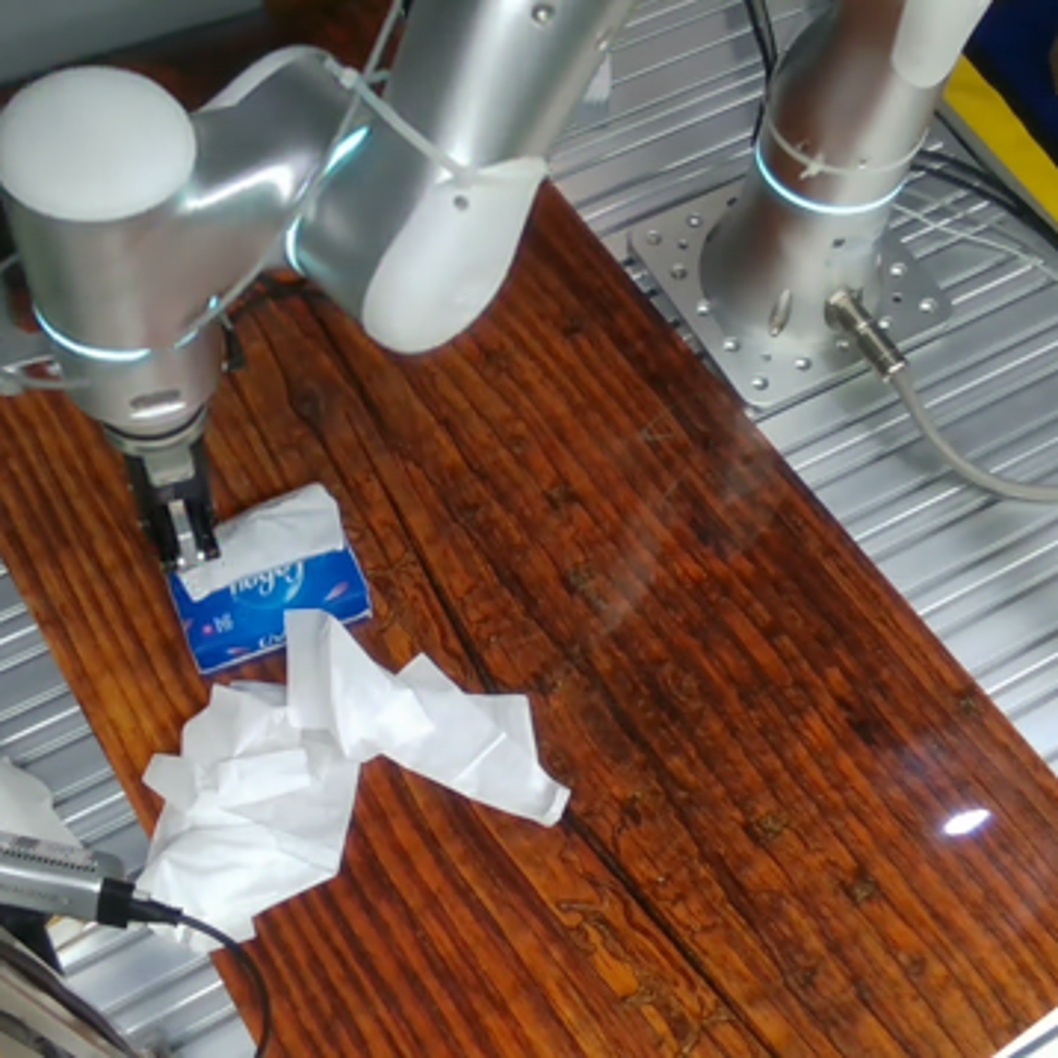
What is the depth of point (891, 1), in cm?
89.4
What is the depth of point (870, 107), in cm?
98.2
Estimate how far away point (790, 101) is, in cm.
102.5
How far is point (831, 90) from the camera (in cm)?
98.5
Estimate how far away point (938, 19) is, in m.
0.890
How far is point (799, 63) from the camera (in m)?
1.005
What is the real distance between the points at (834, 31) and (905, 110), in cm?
8.1
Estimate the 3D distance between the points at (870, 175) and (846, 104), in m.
0.075
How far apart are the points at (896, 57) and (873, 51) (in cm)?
1.7
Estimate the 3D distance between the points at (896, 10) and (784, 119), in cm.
15.2
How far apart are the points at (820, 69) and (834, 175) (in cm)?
9.0
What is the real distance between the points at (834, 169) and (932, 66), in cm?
11.1
